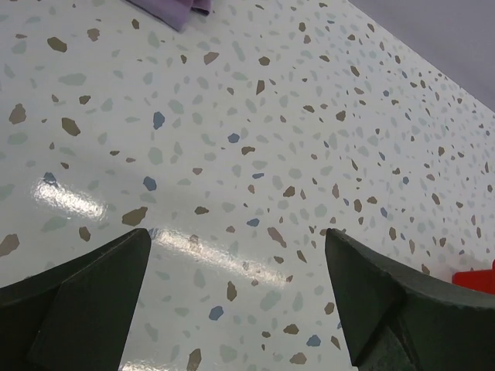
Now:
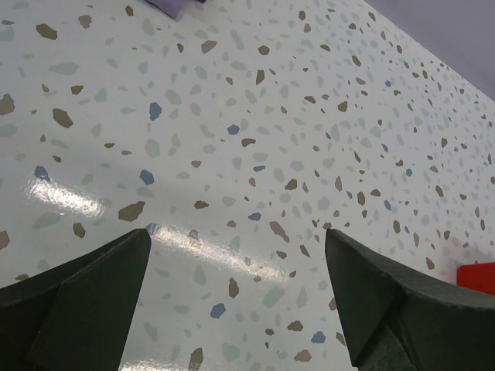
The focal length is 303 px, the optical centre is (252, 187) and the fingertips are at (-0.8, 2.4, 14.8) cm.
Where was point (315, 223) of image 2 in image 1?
[312, 229]
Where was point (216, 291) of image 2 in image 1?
[215, 293]
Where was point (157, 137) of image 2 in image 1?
[160, 145]
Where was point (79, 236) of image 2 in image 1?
[84, 239]
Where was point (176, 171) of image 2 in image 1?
[178, 177]
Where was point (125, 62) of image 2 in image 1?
[131, 74]
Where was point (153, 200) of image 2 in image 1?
[155, 205]
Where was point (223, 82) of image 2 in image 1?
[224, 92]
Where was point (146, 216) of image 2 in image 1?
[148, 221]
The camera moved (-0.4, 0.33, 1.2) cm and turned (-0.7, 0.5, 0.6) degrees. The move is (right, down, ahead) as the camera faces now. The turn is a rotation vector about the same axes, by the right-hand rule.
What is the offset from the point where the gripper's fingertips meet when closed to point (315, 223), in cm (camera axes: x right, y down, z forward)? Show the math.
In image 1: (312, 229)
Lens distortion: small
Corrected for the turn = (312, 229) rotated by (0.7, -0.5, -0.6) degrees = (310, 225)
Shift in x = 310 - 315 = -5 px, too small to triangulate
Depth ~ 36.4 cm
Right of the camera = (x - centre x) * depth / focal length = (315 - 252) * 36.4 / 303 = 7.6 cm
Down from the camera = (y - centre y) * depth / focal length = (223 - 187) * 36.4 / 303 = 4.3 cm
Offset = (right, down, depth) - fingertips = (7.6, 4.3, 36.4) - (-0.8, 2.4, 14.8) = (8.4, 1.9, 21.6) cm
Between the fingers? no
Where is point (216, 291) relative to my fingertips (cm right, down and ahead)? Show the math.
In image 1: (215, 293)
Lens distortion: small
Corrected for the turn = (215, 293) rotated by (0.7, -0.5, -0.6) degrees = (214, 289)
Shift in x = 214 - 216 = -2 px, too small to triangulate
Depth ~ 29.3 cm
Right of the camera = (x - centre x) * depth / focal length = (216 - 252) * 29.3 / 303 = -3.5 cm
Down from the camera = (y - centre y) * depth / focal length = (291 - 187) * 29.3 / 303 = 10.1 cm
Offset = (right, down, depth) - fingertips = (-3.5, 10.1, 29.3) - (-0.8, 2.4, 14.8) = (-2.7, 7.7, 14.5) cm
Between the fingers? no
